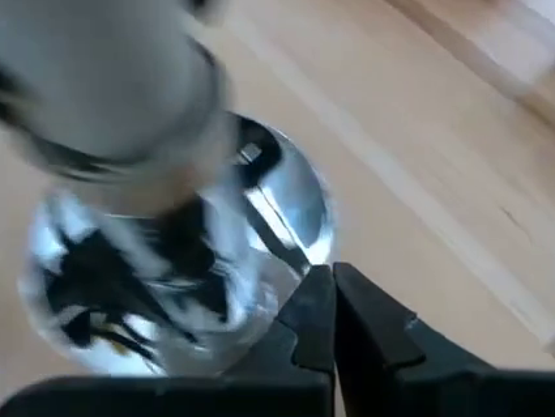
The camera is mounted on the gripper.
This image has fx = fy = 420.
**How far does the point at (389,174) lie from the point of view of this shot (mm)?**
The point at (389,174) sits about 162 millimetres away.

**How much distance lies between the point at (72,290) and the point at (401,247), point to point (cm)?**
Estimated: 11.0 centimetres.

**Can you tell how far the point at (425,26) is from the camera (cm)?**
Close to 20.0 centimetres.

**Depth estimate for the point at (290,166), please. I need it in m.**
Approximately 0.161 metres.

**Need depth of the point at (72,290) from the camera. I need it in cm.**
The depth is 14.0 centimetres.

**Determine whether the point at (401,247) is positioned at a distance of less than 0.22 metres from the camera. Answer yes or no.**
Yes

